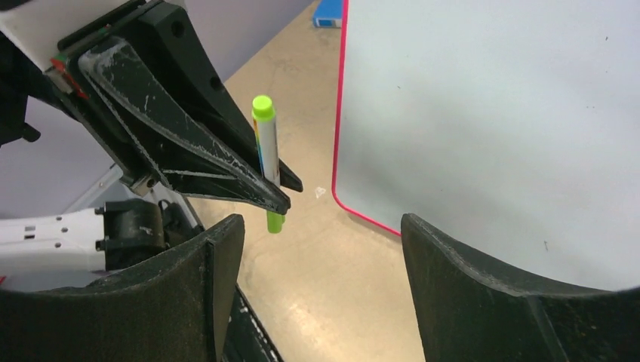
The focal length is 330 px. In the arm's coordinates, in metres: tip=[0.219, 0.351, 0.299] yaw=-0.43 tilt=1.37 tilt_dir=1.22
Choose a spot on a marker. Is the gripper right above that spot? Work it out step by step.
Marker: at (263, 112)
Where the gripper would land: (407, 298)
Gap right in the image ≈ -0.016 m
Gap up in the image ≈ 0.041 m
Image right, in the arm's axes = (cos(yaw), sin(yaw)) = (cos(-0.43), sin(-0.43)) = (0.909, -0.417)
Image up, in the arm's axes = (-sin(yaw), cos(yaw)) = (0.417, 0.909)
Move = gap right × image right + gap up × image up = -0.016 × (0.909, -0.417) + 0.041 × (0.417, 0.909) = (0.003, 0.044) m
Target = tip + move = (0.219, 0.351) + (0.003, 0.044) = (0.222, 0.395) m
Length of the move = √(0.003² + 0.044²) = 0.044 m
Lined up (within 0.02 m)? 0.044 ≥ 0.02, so no
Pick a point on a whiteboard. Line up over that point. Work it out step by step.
Whiteboard: at (487, 127)
Where the gripper would land: (407, 298)
Gap right in the image ≈ 0.100 m
Gap up in the image ≈ 0.112 m
Image right, in the arm's axes = (cos(yaw), sin(yaw)) = (cos(-0.43), sin(-0.43)) = (0.909, -0.417)
Image up, in the arm's axes = (-sin(yaw), cos(yaw)) = (0.417, 0.909)
Move = gap right × image right + gap up × image up = 0.100 × (0.909, -0.417) + 0.112 × (0.417, 0.909) = (0.138, 0.060) m
Target = tip + move = (0.219, 0.351) + (0.138, 0.060) = (0.357, 0.411) m
Length of the move = √(0.138² + 0.060²) = 0.150 m
Lined up already (within 0.02 m)? 0.150 ≥ 0.02, so no
